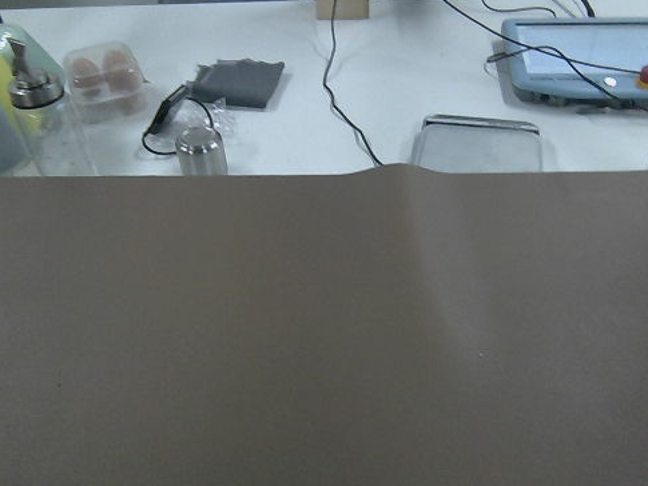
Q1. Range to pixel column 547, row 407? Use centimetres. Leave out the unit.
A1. 41.5

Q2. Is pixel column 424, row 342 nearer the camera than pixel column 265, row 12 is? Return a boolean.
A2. True

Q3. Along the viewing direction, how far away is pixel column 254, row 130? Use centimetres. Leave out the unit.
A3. 84.9

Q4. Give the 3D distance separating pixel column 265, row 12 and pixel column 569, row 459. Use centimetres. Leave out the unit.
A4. 104.8

